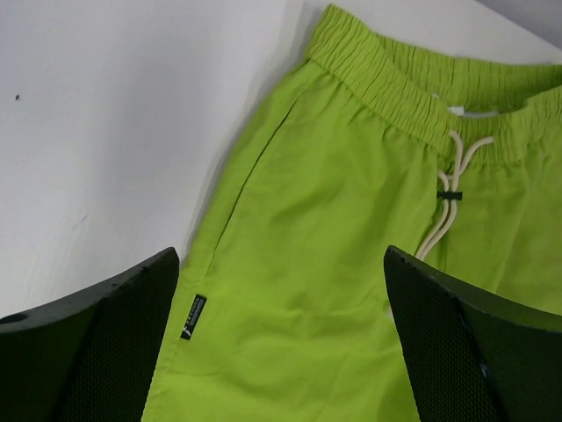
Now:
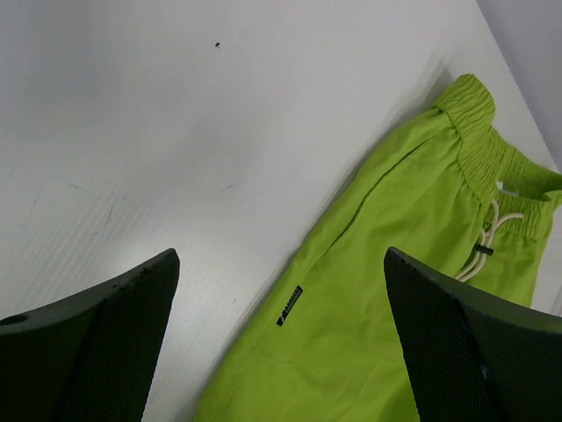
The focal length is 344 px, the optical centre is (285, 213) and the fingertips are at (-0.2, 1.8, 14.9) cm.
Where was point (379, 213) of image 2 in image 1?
[274, 195]
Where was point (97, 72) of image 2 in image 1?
out of view
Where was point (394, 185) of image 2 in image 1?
[277, 160]
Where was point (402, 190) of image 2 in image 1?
[288, 164]
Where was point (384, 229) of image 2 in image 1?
[290, 210]
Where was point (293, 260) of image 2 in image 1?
[181, 271]
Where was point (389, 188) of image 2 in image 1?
[273, 166]
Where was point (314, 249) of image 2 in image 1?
[201, 254]
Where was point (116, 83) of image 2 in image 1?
out of view
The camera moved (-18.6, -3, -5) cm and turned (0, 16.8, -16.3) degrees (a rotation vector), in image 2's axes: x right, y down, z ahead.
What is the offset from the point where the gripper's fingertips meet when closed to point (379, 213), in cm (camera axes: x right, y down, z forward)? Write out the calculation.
Match in image 1: (274, 195)
Lens distortion: small
Corrected for the turn = (274, 195) rotated by (0, -16.8, 16.3) degrees = (176, 177)
Shift in x = 176 − 379 = -203 px
Pixels from centre = 176 − 285 = -109 px
Depth = (focal length × move right − pixels from centre × move ahead) ÷ shift = (344 × (-18.6) − (-109) × (-5)) ÷ (-203) = (-6398.4 − 545) ÷ (-203) = -6943.4 ÷ (-203) = 34.2 cm
Right of the camera = (x − centre x) × depth ÷ focal length = (379 − 285) × 34.2 ÷ 344 = 9.3 cm
Down from the camera = (y − centre y) × depth ÷ focal length = (213 − 213) × 34.2 ÷ 344 = 0.0 cm
Offset = (right, down, depth) − fingertips = (9.3, 0.0, 34.2) − (-0.2, 1.8, 14.9) = (9.5, -1.8, 19.3) cm
Between the fingers? no
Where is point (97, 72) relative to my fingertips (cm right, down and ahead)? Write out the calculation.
Match in image 1: out of view, so can't triangulate
Depth by eye ≈ 20.7 cm
Right of the camera ≈ -11.5 cm
Down from the camera ≈ -8.6 cm
Offset = (right, down, depth) − fingertips = (-11.5, -8.6, 20.7) − (-0.2, 1.8, 14.9) = (-11.3, -10.4, 5.8) cm
Between the fingers? no
